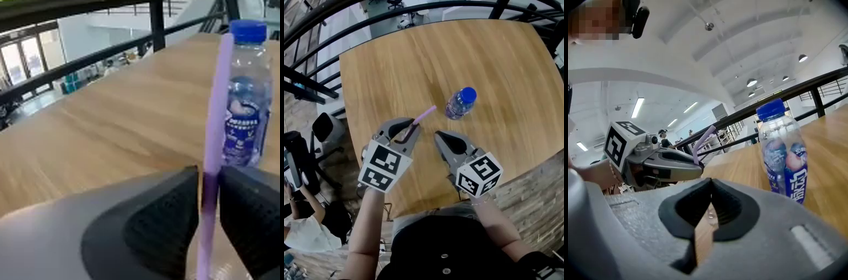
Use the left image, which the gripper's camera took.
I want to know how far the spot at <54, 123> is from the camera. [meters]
0.464
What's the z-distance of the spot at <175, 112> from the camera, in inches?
16.7
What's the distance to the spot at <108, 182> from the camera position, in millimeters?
323
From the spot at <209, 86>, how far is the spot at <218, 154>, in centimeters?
43.3
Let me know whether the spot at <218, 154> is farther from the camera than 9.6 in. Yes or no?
No.
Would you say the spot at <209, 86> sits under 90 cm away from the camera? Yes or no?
Yes.
